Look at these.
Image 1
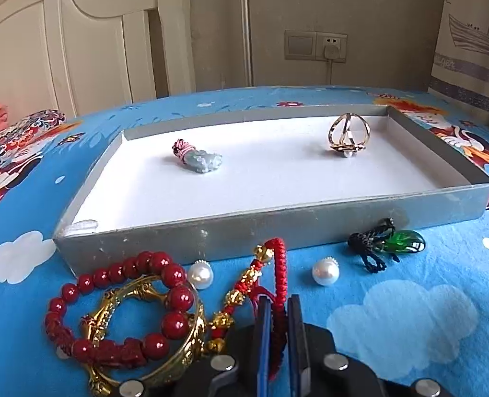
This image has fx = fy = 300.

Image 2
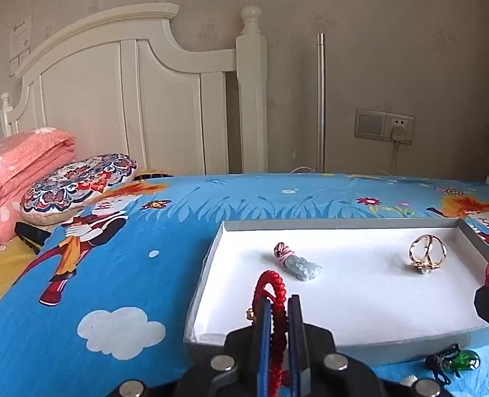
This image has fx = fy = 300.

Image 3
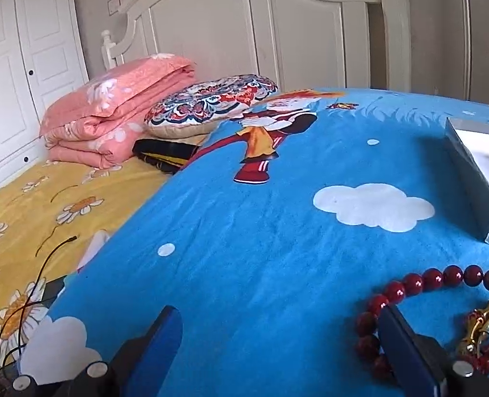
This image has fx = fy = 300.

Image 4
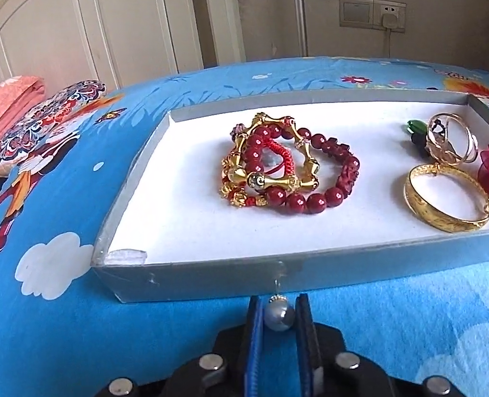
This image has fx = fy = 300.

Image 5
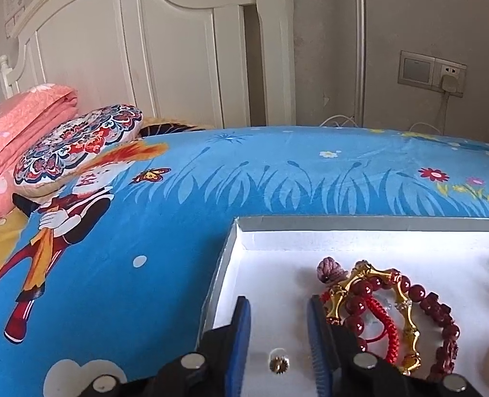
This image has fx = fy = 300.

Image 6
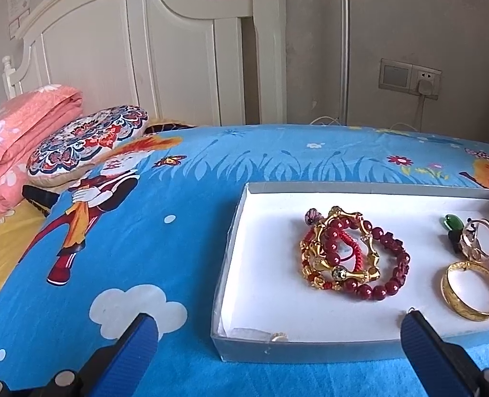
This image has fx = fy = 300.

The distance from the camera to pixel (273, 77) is 762 millimetres.
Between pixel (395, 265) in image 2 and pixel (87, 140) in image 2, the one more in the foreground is pixel (395, 265) in image 2.
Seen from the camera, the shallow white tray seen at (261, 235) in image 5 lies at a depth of 207 millimetres.
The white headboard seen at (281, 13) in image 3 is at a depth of 837 millimetres.
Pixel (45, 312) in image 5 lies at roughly 191 millimetres from the camera.
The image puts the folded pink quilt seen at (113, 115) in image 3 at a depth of 879 millimetres.
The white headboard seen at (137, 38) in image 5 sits 772 millimetres from the camera.
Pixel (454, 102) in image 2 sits 676 millimetres from the camera.
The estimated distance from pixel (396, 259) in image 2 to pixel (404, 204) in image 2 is 174 millimetres.
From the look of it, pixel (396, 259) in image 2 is 277 millimetres from the camera.
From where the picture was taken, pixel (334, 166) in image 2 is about 872 millimetres away.
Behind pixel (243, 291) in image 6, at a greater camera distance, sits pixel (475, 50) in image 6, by 332 millimetres.
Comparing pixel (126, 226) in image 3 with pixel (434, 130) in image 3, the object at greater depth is pixel (434, 130) in image 3.
